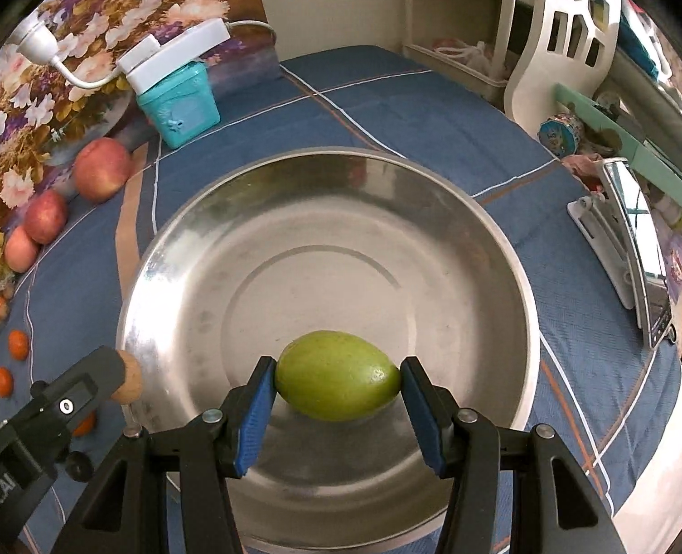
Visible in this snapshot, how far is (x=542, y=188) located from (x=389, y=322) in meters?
0.195

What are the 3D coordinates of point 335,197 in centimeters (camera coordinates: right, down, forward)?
(-0.4, -5.4, 18.3)

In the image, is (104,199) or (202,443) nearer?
(202,443)

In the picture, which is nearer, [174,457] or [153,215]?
[174,457]

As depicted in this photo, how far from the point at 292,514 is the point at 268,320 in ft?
0.359

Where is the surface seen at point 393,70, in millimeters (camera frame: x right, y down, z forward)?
(74, -290, 305)

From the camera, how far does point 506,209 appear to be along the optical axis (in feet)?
0.602

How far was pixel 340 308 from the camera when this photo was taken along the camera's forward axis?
0.519 ft

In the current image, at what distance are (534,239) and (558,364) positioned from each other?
93 millimetres

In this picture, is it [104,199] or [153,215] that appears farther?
[104,199]

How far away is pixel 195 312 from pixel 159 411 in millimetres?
68

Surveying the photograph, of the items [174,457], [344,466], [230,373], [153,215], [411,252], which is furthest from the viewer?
[153,215]

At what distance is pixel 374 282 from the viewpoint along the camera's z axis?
16.4 centimetres

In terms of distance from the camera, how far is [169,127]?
228 millimetres

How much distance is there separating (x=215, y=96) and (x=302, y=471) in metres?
0.411

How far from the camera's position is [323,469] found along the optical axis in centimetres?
11.6

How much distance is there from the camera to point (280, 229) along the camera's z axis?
183 mm

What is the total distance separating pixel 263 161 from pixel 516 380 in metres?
0.197

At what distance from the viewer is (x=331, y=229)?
18.0cm

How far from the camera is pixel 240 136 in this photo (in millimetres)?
239

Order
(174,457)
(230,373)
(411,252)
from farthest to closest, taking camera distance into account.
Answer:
(411,252)
(230,373)
(174,457)

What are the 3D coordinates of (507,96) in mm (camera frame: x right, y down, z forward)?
(205, -225, 242)

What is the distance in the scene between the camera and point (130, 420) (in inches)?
3.97
